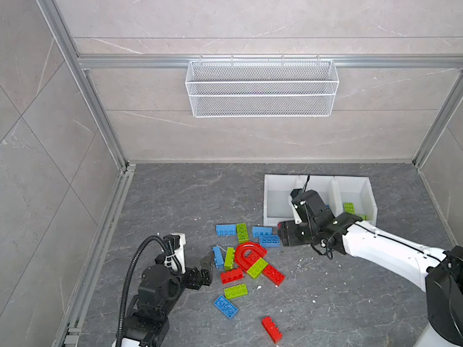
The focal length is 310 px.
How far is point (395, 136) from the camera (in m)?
1.18
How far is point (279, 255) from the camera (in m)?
0.98
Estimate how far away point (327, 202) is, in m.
1.09
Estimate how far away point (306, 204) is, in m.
0.70
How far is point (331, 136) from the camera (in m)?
1.19
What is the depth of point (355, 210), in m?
1.08
